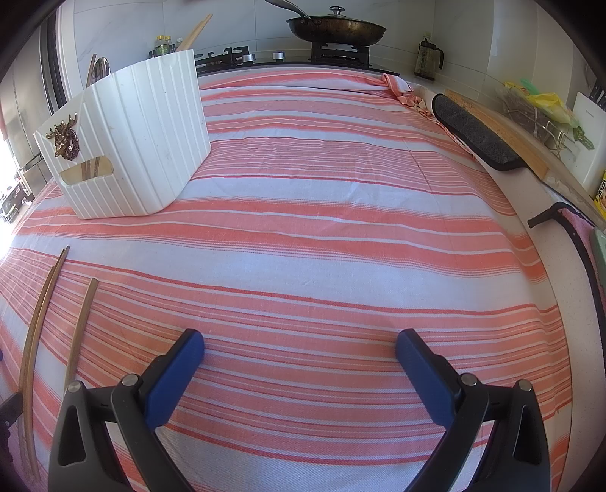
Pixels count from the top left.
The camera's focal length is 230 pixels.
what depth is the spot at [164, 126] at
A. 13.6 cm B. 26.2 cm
A. 13.6 cm
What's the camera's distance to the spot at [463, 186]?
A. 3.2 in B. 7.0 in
B. 7.0 in
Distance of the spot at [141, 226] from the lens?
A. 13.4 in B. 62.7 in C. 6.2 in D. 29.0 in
C. 6.2 in
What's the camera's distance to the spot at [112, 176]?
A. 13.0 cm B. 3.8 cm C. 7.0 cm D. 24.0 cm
A. 13.0 cm
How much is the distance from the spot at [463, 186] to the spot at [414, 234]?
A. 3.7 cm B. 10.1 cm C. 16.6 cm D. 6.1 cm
B. 10.1 cm
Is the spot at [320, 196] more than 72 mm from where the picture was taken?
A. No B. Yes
B. Yes
